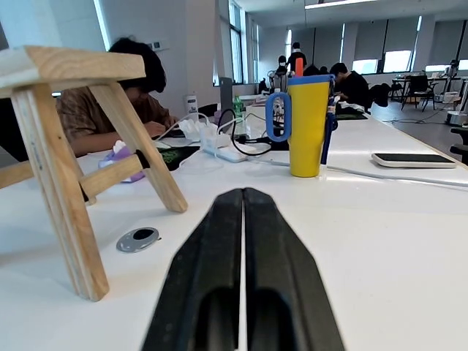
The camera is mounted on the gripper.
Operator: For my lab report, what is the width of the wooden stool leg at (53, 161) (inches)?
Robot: Around 1.3in.
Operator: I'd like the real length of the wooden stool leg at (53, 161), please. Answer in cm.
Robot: Around 21.1cm.
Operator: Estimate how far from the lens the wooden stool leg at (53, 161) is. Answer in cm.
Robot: Around 20.5cm.
